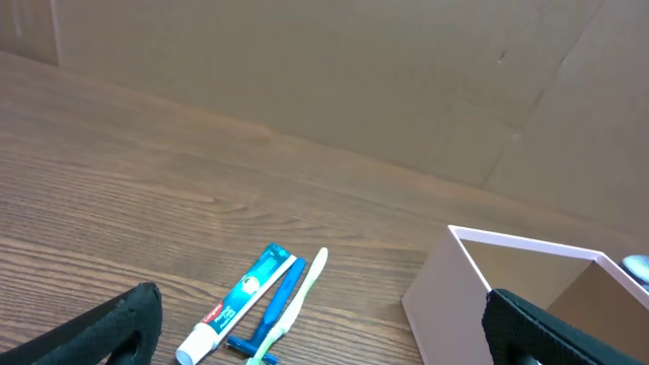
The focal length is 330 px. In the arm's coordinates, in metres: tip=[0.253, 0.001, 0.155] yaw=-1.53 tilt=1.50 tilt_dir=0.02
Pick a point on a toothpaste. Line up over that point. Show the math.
Toothpaste: pixel (276, 260)
Spot straight below the gripper: below the picture
Gap right in the picture ≈ 0.000 m
Gap up in the picture ≈ 0.173 m
Picture right, in the arm's axes = (cos(yaw), sin(yaw)) = (cos(-1.53), sin(-1.53)) = (0.041, -0.999)
Picture up, in the arm's axes = (-sin(yaw), cos(yaw)) = (0.999, 0.041)
Move = gap right · picture right + gap up · picture up = 0.000 · (0.041, -0.999) + 0.173 · (0.999, 0.041) = (0.173, 0.007) m
Goal = tip + move = (0.253, 0.001) + (0.173, 0.007) = (0.426, 0.008) m
Length of the move = √(0.173² + 0.007²) = 0.173 m
Lined up before the move (within 0.02 m)? 0.173 ≥ 0.02, so no
